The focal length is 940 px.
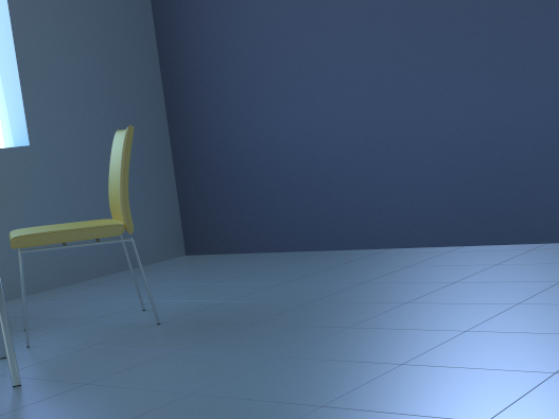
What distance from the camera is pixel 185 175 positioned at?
208 inches

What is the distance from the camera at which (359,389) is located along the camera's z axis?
214 centimetres

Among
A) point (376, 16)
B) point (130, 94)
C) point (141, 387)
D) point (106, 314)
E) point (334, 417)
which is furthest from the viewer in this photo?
point (130, 94)

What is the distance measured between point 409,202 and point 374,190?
194 mm

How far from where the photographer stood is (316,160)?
473cm

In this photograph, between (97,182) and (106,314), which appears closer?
(106,314)

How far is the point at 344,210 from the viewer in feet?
15.3

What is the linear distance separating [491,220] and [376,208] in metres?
0.60

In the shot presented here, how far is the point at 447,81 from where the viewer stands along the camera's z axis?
167 inches

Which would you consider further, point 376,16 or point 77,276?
point 77,276

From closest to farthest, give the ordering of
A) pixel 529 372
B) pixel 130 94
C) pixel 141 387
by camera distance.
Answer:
pixel 529 372 < pixel 141 387 < pixel 130 94

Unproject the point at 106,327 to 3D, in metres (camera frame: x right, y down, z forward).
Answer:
(-0.62, 0.42, 3.35)

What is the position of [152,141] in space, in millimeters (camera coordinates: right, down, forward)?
(-705, -375, 5209)

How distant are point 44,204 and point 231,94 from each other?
1149 mm

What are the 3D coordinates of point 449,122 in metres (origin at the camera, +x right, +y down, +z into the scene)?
(0.76, -0.39, 4.27)

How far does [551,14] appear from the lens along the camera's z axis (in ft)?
12.9

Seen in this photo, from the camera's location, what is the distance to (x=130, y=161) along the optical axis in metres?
5.07

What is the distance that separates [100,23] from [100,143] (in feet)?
2.07

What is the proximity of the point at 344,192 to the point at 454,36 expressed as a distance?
3.06ft

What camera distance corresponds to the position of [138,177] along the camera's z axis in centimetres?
511

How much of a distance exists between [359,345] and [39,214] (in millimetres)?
2450

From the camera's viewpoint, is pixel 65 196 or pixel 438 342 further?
pixel 65 196

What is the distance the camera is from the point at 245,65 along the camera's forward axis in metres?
4.92
